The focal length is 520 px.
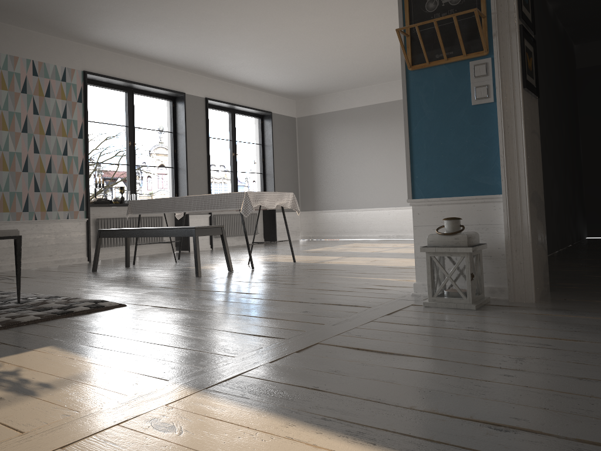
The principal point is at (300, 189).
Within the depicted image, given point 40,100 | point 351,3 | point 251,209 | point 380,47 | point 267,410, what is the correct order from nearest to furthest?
point 267,410 → point 251,209 → point 351,3 → point 40,100 → point 380,47

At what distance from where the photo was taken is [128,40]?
7.08m

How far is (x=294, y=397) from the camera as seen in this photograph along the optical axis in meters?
1.51

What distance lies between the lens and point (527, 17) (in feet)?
9.97

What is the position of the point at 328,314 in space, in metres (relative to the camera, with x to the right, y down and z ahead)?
(0.15, 0.65, 2.72)

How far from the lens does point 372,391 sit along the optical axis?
1526 millimetres

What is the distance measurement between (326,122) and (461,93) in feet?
25.4

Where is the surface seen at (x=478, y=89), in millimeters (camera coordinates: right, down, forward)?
(1032, -582, 3009)

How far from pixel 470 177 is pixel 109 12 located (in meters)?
4.90

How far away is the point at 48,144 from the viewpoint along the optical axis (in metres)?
6.68

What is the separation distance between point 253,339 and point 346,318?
0.55 metres

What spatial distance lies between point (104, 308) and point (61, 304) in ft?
1.06

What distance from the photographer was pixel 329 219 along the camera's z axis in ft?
35.1

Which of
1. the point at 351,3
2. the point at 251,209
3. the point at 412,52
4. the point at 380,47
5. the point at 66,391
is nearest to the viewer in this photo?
the point at 66,391

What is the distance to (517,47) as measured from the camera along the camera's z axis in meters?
2.88

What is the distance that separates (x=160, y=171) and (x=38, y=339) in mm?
46152

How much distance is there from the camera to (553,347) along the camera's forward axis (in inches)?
75.5

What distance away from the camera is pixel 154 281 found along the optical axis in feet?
14.8

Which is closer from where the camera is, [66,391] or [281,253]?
[66,391]

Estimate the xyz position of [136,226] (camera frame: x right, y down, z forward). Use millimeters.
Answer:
(-2501, 563, 7915)

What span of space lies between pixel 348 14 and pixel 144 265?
3.96 meters

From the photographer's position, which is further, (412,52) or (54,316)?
(412,52)

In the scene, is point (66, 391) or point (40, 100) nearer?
point (66, 391)
